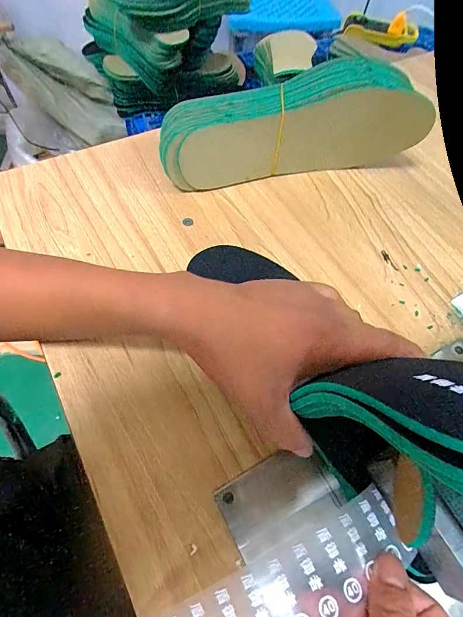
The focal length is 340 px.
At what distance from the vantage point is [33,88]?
148.4 cm

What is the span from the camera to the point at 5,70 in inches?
55.84

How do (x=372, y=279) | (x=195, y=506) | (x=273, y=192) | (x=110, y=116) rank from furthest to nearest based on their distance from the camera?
1. (x=110, y=116)
2. (x=273, y=192)
3. (x=372, y=279)
4. (x=195, y=506)

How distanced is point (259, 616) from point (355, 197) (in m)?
0.360

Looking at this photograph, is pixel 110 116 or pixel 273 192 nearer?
pixel 273 192

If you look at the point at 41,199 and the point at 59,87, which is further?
the point at 59,87

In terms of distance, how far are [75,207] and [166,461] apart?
0.261 metres

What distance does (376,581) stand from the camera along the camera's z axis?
0.180 meters

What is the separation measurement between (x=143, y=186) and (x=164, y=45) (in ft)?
1.384

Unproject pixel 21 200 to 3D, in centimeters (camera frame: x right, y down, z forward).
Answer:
(-21.2, -10.9, 34.3)

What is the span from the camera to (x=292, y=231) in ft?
1.117

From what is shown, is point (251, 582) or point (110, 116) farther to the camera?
point (110, 116)

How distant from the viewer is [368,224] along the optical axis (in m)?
0.352

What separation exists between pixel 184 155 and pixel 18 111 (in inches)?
63.09

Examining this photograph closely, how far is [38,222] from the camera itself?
13.06 inches

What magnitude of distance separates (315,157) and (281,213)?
0.247 feet

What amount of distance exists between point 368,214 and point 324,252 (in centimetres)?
7.6

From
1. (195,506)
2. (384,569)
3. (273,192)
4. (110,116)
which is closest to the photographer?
(384,569)

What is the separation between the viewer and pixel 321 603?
6.96 inches

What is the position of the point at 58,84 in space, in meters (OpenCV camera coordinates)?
(-0.689, -0.891, 1.349)

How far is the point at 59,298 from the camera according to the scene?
20.7cm

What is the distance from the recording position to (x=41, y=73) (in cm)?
136.6

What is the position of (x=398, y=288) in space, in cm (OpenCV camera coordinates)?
(15.6, -1.9, 31.5)
